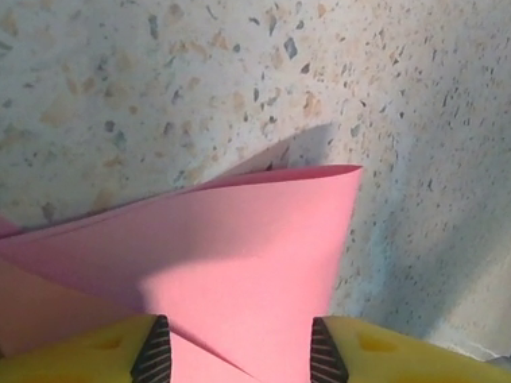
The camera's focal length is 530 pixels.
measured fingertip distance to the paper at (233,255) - 0.019 meters
